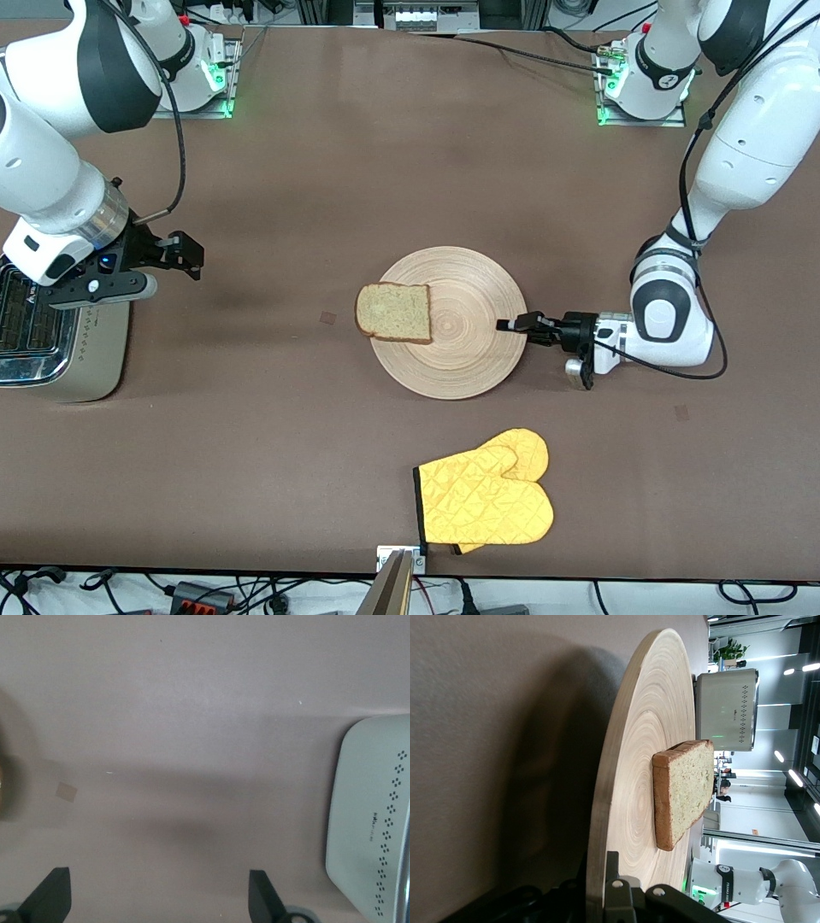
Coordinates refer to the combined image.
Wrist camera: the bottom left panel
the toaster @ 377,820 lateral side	Right
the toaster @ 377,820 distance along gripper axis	149mm
